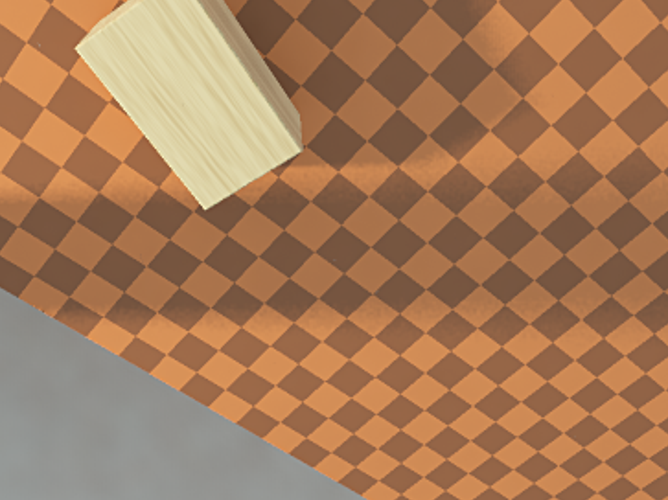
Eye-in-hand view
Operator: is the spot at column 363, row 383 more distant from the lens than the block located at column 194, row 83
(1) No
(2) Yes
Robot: (2) Yes
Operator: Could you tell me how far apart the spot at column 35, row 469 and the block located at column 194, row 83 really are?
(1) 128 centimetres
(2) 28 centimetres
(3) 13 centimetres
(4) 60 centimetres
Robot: (4) 60 centimetres
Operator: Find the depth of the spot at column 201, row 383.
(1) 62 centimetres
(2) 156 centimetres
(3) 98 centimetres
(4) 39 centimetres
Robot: (4) 39 centimetres
